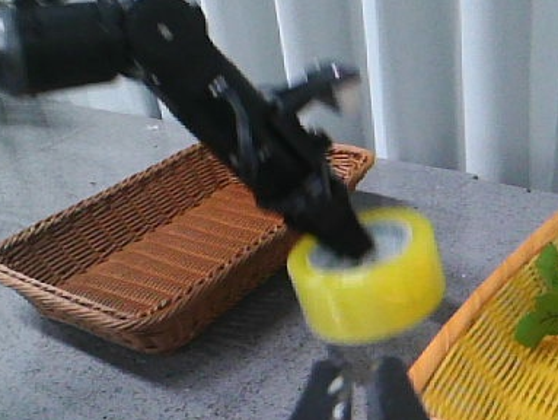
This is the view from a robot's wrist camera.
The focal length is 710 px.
Estimate the distance between the camera and the point at [547, 349]. about 51.0 cm
Estimate the distance between the camera and the point at [440, 222]. about 72.9 cm
Estimate the distance between the camera and the point at [509, 159]. about 81.3 cm
Estimate the distance between the camera and the point at [258, 117]. about 47.4 cm
Estimate the distance between the camera and the point at [82, 328]. about 61.0 cm
Estimate the distance between the camera and the point at [370, 172]. about 86.8 cm
I need to know if the point at [93, 210] is closer than 40 cm to the camera. no
